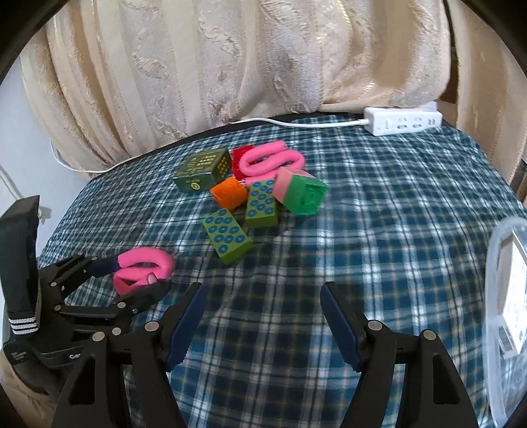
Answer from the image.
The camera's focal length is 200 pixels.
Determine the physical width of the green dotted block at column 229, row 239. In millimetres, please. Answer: It measures about 31 millimetres.
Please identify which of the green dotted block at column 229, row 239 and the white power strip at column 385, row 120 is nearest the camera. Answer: The green dotted block is closer to the camera.
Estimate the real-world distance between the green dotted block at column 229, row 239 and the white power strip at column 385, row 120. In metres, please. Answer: It comes to 0.304 metres.
